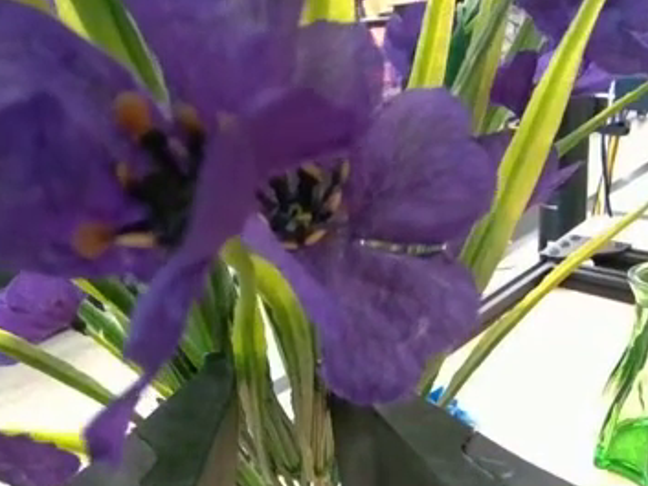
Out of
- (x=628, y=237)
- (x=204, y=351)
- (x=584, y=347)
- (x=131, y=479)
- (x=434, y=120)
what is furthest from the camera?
(x=628, y=237)

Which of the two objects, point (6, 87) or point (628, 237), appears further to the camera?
point (628, 237)

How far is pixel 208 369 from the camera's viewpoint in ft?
0.313

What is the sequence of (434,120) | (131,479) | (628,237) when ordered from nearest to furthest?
(131,479)
(434,120)
(628,237)

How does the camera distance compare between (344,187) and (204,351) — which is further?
(204,351)

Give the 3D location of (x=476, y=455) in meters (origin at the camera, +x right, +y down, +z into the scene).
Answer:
(0.017, 0.024, 0.070)

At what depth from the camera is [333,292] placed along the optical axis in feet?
0.258

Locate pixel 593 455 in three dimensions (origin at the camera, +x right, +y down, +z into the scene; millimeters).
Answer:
(170, 137, 401)

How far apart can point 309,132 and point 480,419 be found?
0.415 meters

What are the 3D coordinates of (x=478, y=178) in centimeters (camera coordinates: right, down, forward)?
(1.9, -0.8, 8.0)

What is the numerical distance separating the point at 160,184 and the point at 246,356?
0.149 feet

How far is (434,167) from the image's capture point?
0.079m

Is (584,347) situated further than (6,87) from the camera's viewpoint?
Yes

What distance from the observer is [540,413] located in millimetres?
446

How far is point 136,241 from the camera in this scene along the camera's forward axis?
0.233ft

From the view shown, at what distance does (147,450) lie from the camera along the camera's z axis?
66 mm

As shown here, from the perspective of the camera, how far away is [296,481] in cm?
13.5

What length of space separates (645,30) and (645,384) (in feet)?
1.019

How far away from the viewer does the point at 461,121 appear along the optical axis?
0.261 feet

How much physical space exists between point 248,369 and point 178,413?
3.2 cm

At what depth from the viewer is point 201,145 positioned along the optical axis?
71 millimetres

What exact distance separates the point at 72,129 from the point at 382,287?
0.143ft
